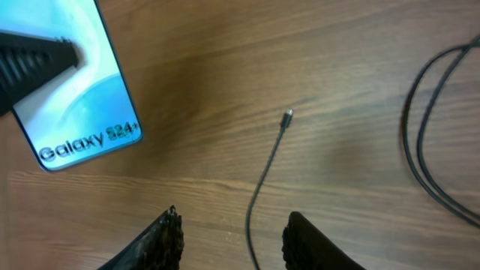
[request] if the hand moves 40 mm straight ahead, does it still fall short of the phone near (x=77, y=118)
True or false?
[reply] true
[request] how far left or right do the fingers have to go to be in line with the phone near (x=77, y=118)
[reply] left 4.7 in
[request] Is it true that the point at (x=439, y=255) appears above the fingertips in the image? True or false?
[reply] false
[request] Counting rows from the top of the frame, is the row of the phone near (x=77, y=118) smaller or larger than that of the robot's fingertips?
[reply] smaller
